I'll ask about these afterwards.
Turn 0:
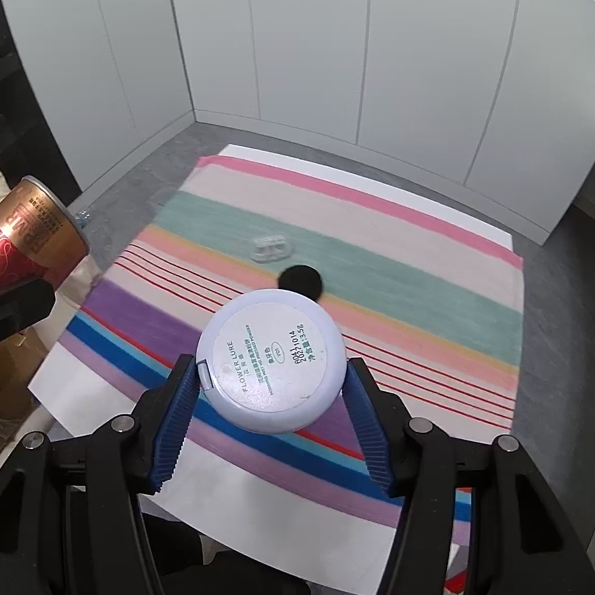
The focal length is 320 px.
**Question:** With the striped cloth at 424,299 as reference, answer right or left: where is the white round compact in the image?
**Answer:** left

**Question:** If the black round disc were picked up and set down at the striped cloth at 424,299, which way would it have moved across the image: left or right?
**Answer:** right

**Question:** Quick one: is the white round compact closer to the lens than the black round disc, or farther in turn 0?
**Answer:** closer

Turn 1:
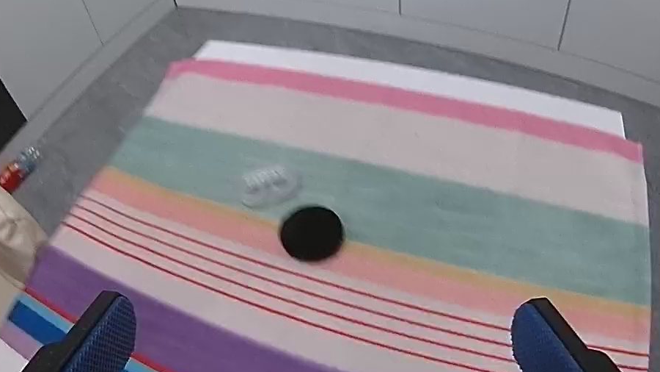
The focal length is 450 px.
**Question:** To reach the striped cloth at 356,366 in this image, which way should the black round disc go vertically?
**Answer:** down

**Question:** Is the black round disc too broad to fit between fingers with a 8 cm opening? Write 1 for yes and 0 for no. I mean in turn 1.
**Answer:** 0

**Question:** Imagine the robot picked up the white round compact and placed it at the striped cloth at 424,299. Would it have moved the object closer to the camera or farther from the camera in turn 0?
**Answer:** farther

